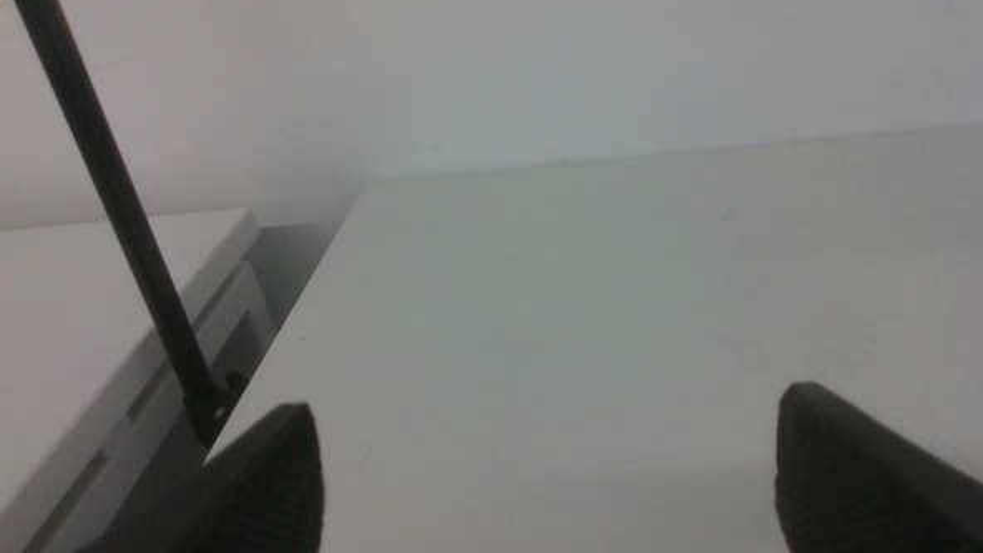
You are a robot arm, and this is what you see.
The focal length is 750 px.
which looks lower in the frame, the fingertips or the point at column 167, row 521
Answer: the point at column 167, row 521
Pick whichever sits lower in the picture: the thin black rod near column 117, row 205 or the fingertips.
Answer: the fingertips
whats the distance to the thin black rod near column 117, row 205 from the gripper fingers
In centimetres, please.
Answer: 39 centimetres
